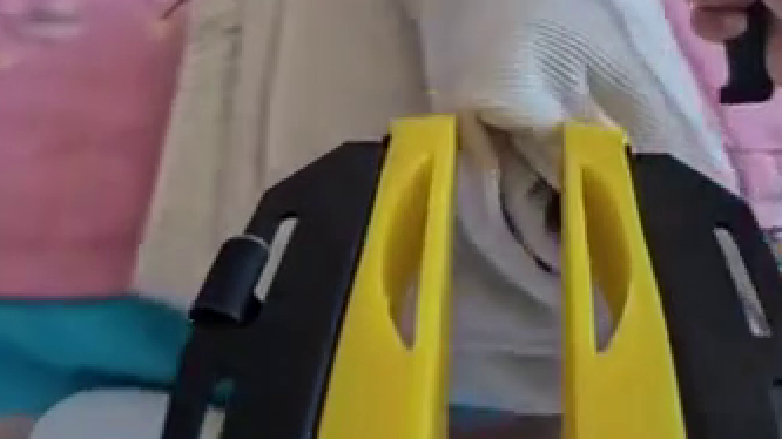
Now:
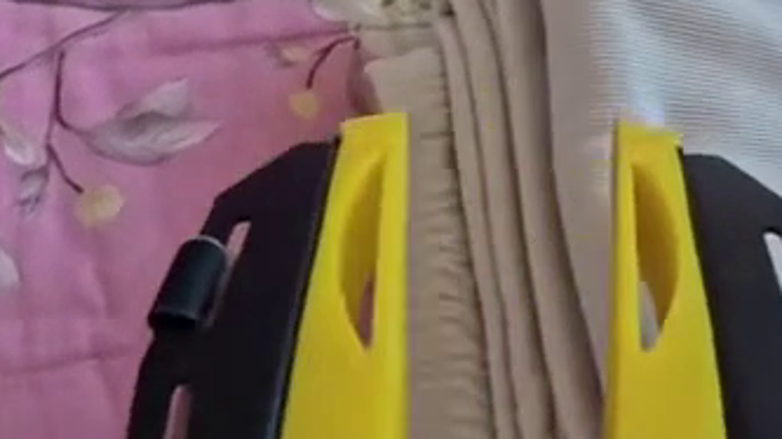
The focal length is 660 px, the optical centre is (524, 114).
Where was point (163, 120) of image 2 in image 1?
[56, 19]
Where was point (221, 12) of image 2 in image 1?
out of view
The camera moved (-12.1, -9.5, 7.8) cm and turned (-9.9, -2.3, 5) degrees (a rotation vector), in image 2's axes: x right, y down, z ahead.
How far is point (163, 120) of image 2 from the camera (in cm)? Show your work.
In image 1: (56, 19)
Lens distortion: too large to triangulate
Depth ≈ 26.1 cm
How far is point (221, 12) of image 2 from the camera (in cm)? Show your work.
In image 1: out of view, so can't triangulate
Depth ≈ 29.7 cm
